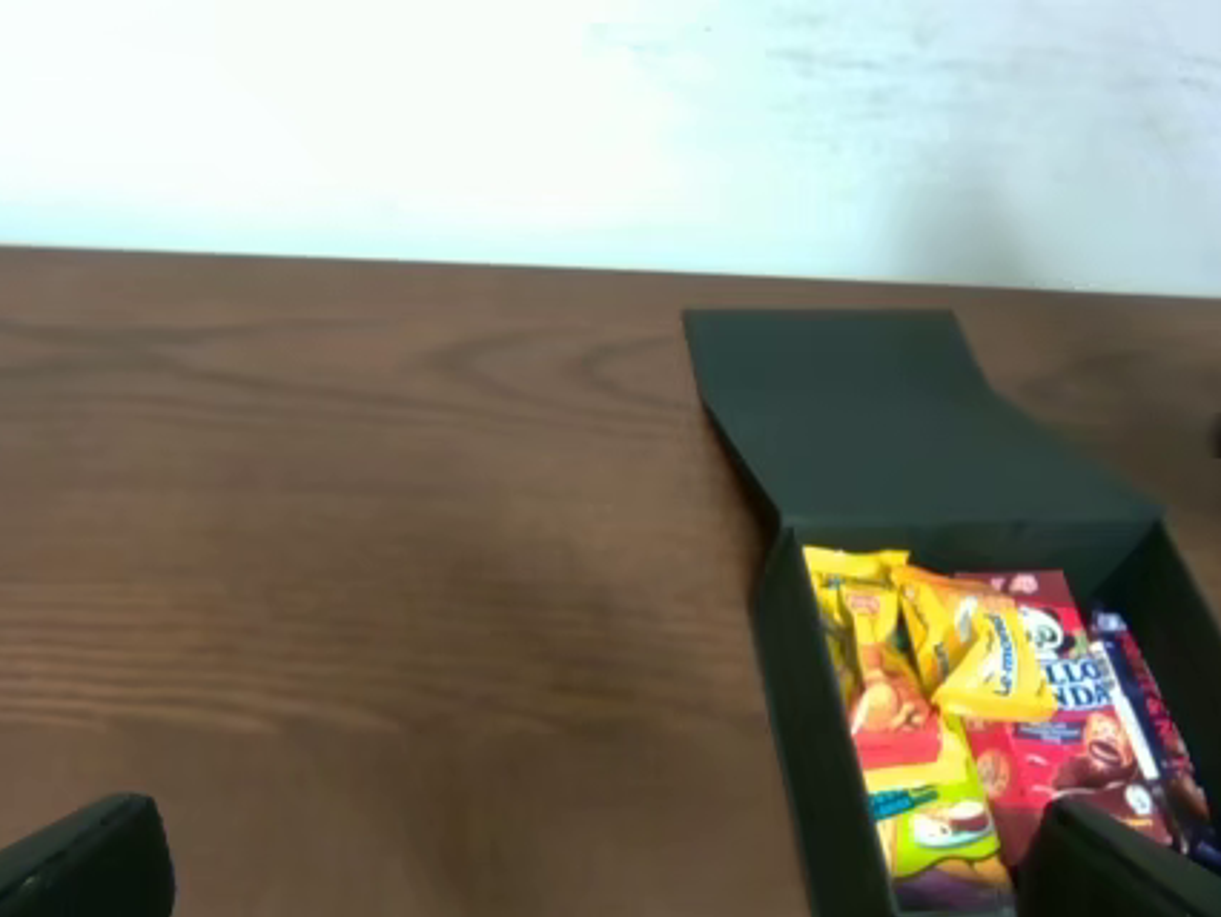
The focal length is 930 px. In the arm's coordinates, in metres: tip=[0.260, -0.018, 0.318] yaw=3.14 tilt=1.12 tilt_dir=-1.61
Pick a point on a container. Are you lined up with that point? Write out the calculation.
Container: at (795, 749)
Spot straight below the gripper: below the picture
Offset right in the picture: about 0.126 m
Offset up in the picture: about 0.151 m
Picture right, in the arm's axes = (cos(yaw), sin(yaw)) = (cos(3.14), sin(3.14)) = (-1.000, 0.002)
Picture up, in the arm's axes = (-sin(yaw), cos(yaw)) = (-0.002, -1.000)
Move = offset right * picture right + offset up * picture up = 0.126 * (-1.000, 0.002) + 0.151 * (-0.002, -1.000) = (-0.126, -0.151) m
Goal = tip + move = (0.260, -0.018) + (-0.126, -0.151) = (0.134, -0.169) m
Length of the move = sqrt((-0.126)^2 + (-0.151)^2) = 0.197 m
Lined up (within 0.02 m)? 0.197 >= 0.02, so no
